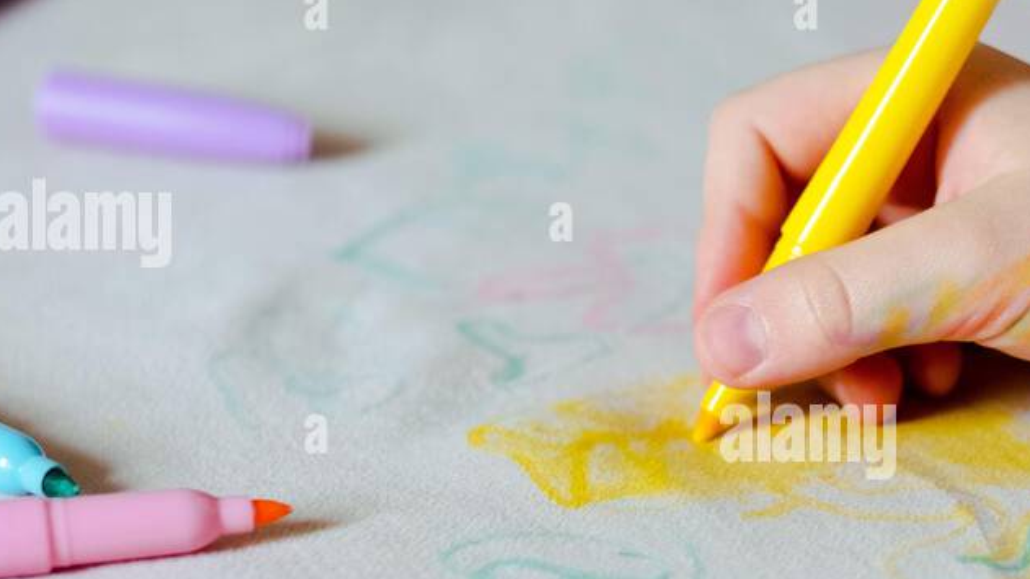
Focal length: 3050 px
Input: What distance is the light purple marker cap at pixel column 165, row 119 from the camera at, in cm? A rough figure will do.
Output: Estimated at 54 cm.
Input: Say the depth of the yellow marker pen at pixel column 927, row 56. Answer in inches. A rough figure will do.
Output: Roughly 18 in from the viewpoint.
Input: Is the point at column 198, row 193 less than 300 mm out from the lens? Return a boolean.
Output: False
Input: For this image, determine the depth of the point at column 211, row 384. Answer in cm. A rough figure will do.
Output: It's 47 cm away.
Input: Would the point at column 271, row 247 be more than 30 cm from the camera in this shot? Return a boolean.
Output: True
